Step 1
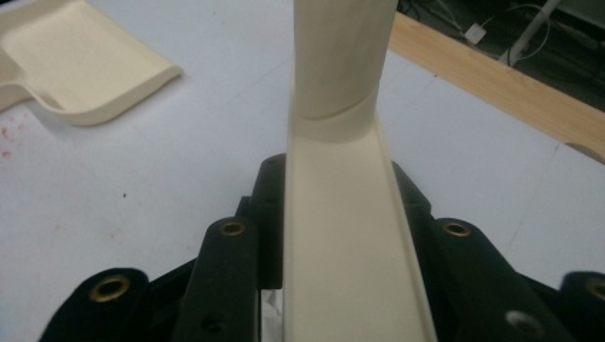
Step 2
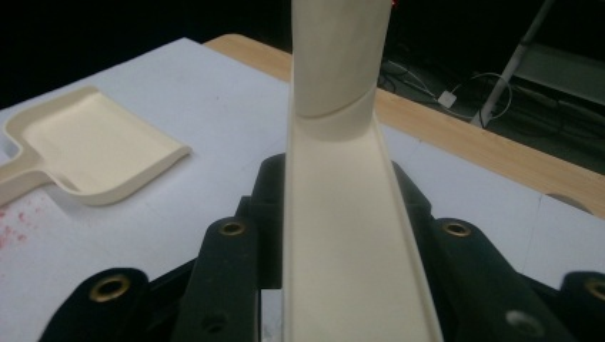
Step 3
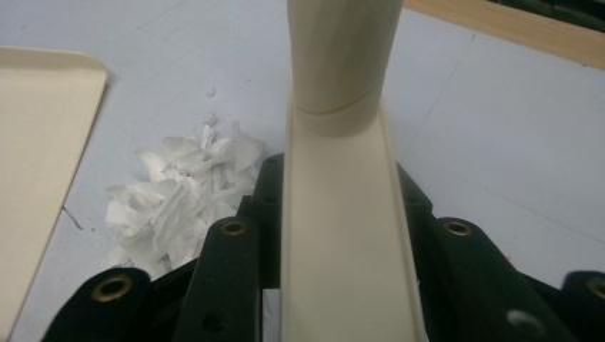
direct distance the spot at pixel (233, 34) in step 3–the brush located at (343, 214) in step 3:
8.8 inches
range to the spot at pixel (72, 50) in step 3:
9.5 inches
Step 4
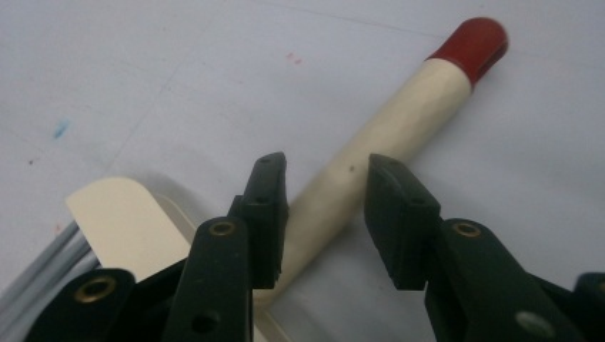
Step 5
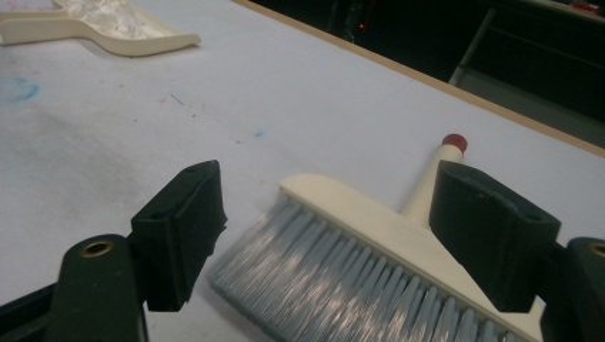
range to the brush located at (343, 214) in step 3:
3.1 inches
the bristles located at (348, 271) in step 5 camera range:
7.1 inches
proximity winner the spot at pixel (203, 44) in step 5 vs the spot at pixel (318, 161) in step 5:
the spot at pixel (318, 161) in step 5
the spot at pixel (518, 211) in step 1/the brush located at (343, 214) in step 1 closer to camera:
the brush located at (343, 214) in step 1
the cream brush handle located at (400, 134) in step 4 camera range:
4.2 inches
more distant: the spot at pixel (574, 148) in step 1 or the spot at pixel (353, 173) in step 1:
the spot at pixel (574, 148) in step 1
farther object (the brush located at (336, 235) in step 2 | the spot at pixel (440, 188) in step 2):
the spot at pixel (440, 188) in step 2
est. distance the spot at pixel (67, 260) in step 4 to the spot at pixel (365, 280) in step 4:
5.4 inches
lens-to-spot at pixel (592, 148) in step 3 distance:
7.4 inches
